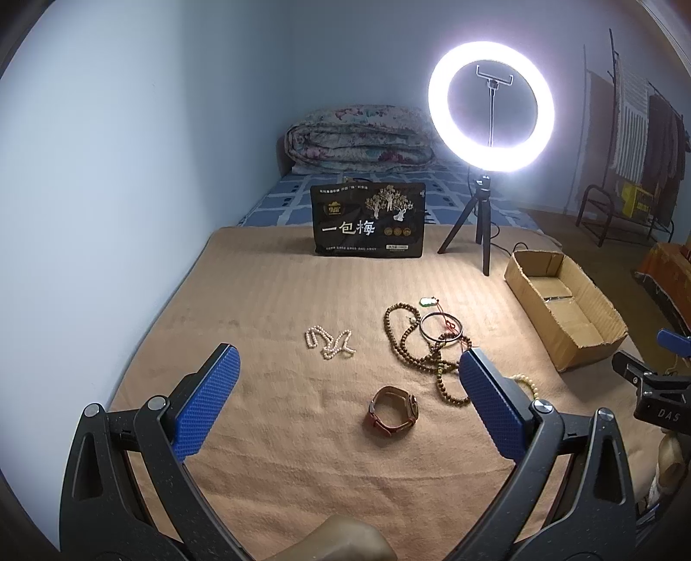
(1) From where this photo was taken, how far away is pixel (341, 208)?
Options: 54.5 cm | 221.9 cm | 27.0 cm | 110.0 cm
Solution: 54.5 cm
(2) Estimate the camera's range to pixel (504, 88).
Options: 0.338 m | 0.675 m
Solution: 0.338 m
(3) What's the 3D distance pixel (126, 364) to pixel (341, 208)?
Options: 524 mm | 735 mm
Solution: 524 mm
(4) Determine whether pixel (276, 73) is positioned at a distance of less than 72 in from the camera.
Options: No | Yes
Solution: Yes
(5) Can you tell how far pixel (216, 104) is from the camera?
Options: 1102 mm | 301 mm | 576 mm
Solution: 576 mm
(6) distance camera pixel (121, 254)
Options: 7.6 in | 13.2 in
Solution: 13.2 in
